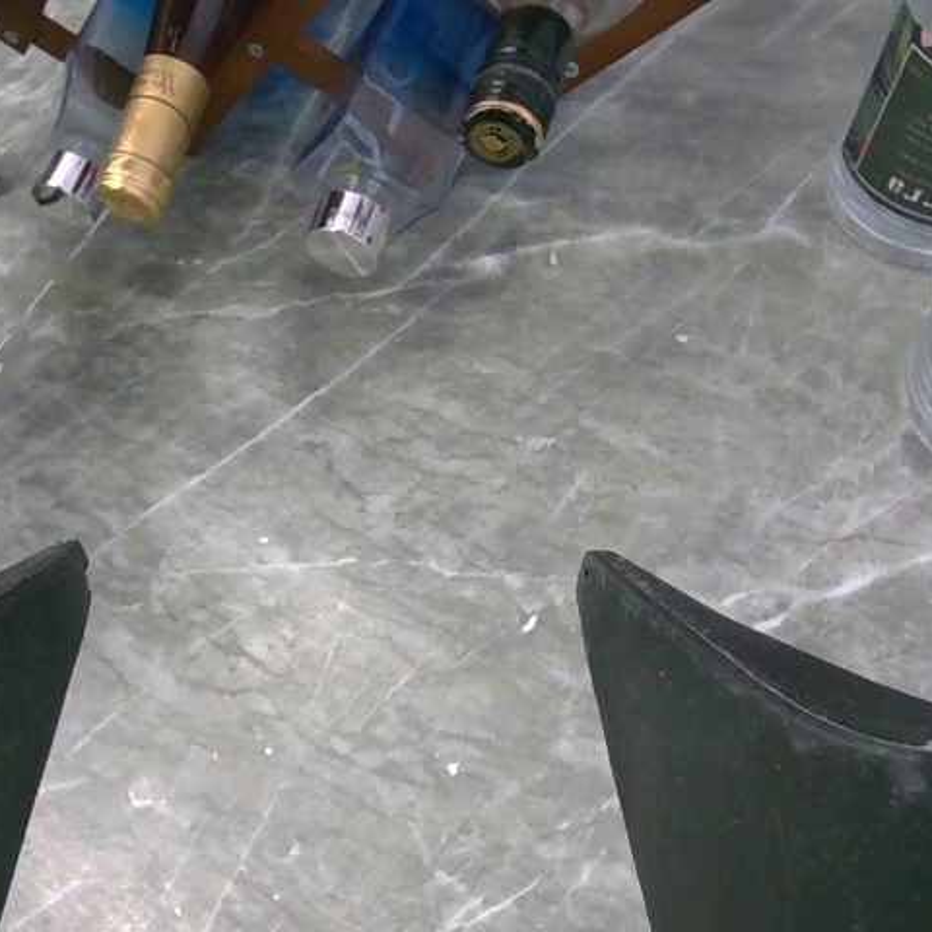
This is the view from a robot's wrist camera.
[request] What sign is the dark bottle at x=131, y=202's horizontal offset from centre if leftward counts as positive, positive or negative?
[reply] positive
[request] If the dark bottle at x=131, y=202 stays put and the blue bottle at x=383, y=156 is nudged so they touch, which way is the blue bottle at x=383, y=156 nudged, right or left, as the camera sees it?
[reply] left
